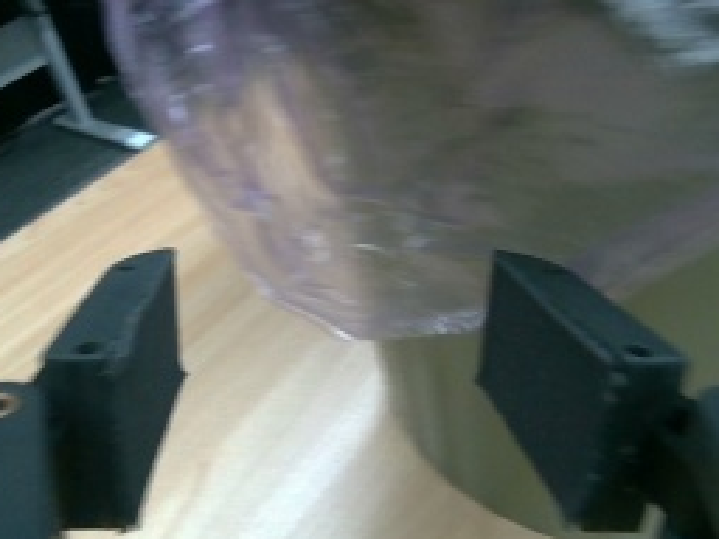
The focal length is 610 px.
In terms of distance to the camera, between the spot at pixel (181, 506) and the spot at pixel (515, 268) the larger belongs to the spot at pixel (181, 506).
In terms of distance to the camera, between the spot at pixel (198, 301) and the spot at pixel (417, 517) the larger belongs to the spot at pixel (198, 301).
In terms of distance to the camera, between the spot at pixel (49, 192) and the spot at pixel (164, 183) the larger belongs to the spot at pixel (49, 192).
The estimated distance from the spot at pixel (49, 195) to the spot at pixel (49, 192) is 1.4 cm.
